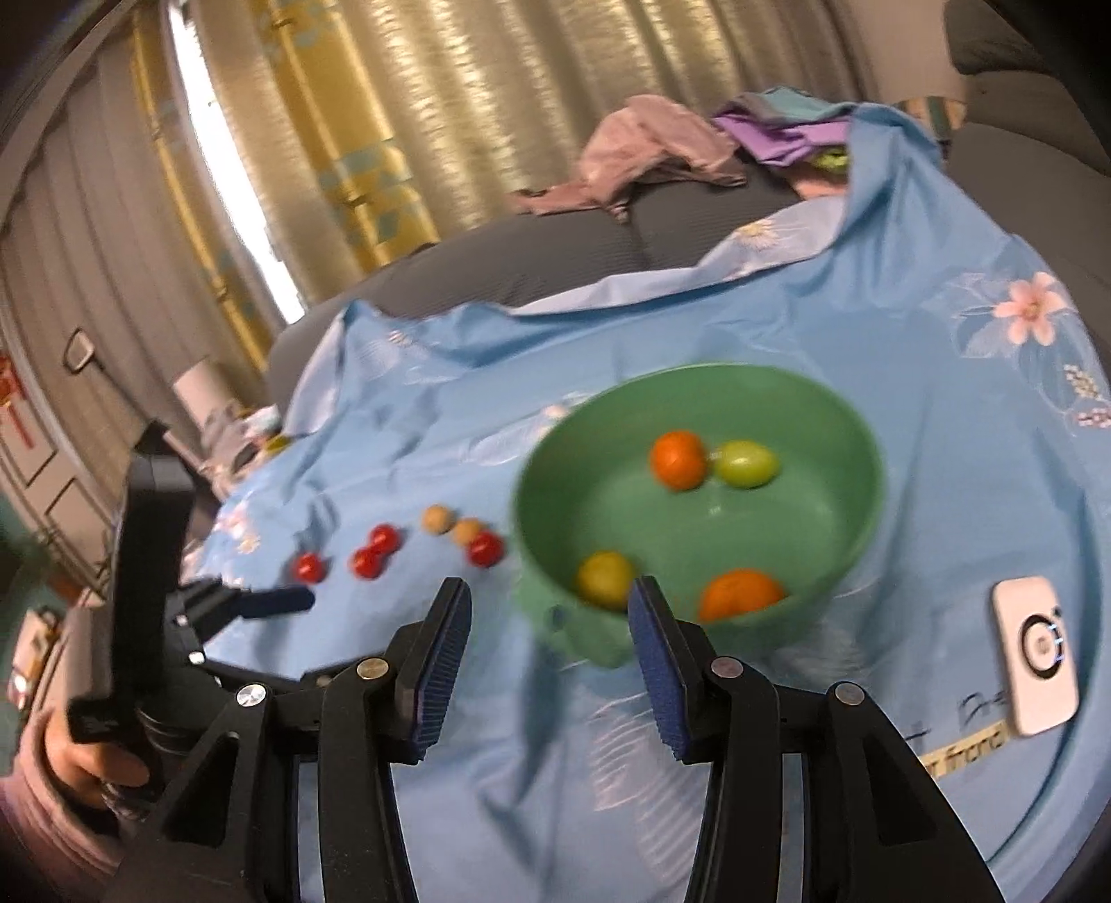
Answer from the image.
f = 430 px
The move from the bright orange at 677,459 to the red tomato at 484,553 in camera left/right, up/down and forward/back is 0.135 metres to the left, 0.068 metres down and 0.025 metres forward.
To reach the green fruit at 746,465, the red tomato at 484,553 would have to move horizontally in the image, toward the right.
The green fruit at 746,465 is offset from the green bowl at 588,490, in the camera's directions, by 0.105 metres to the right, 0.017 metres up and 0.035 metres back.
